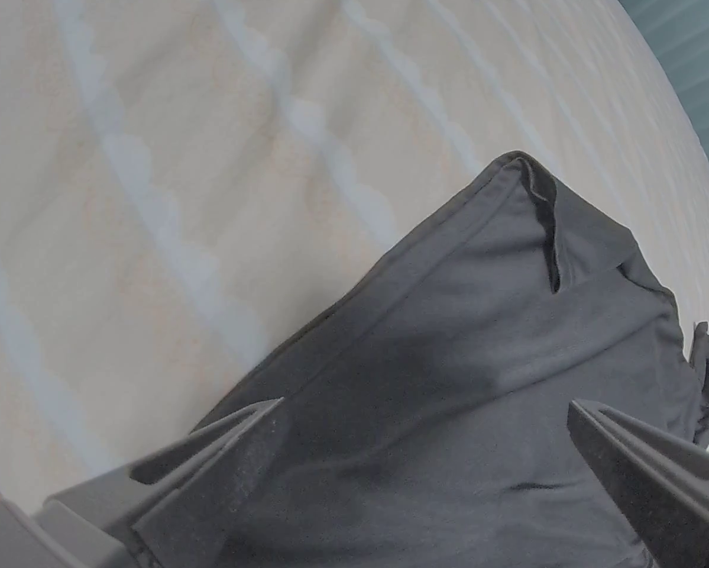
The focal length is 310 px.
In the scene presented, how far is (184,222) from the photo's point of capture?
0.116 m

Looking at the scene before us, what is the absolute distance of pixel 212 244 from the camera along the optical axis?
118 millimetres

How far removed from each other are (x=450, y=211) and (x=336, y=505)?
0.489 feet

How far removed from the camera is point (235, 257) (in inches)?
4.74

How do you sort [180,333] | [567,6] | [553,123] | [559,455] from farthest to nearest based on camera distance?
1. [567,6]
2. [553,123]
3. [559,455]
4. [180,333]

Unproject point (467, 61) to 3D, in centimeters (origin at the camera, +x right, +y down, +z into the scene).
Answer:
(7.4, -15.9, 17.5)

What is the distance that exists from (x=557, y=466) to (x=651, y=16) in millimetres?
1573

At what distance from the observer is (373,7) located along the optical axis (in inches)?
6.03

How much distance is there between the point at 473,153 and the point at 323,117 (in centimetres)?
9.3

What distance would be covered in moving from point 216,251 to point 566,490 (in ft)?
0.822

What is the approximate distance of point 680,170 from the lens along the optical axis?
0.347 metres

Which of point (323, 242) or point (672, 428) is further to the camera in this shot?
point (672, 428)

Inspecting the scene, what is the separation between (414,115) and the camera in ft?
0.507

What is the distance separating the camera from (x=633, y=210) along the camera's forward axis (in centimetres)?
23.3

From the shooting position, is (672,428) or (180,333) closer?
(180,333)

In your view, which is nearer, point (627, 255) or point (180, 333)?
point (180, 333)

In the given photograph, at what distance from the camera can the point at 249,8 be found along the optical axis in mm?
128

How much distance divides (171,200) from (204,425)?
0.085 m

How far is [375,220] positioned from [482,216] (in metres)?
0.064

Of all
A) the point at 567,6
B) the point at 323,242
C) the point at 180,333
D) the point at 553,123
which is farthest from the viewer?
the point at 567,6

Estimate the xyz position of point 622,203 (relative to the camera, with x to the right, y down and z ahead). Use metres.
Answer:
(0.266, -0.079, 0.226)

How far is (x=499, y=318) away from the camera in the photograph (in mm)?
153

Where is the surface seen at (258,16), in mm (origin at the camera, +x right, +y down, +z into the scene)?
(-59, -139, 130)
